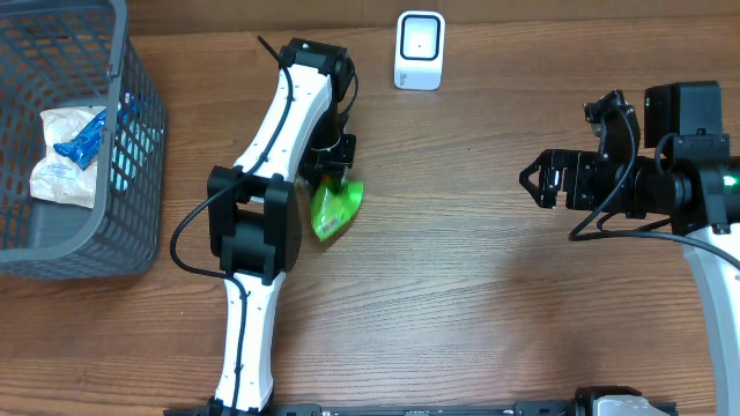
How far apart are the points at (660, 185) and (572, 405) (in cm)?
37.5
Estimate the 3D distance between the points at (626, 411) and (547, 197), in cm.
26.3
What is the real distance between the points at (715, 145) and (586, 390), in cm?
36.9
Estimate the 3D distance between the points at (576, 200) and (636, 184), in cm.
6.7
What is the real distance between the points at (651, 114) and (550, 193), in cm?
13.5
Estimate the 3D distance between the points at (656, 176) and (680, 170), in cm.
2.0
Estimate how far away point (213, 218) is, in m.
0.585
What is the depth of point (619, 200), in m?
0.558
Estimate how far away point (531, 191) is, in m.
0.640
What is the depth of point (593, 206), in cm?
59.2
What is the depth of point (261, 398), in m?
0.680
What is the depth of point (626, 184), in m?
0.543
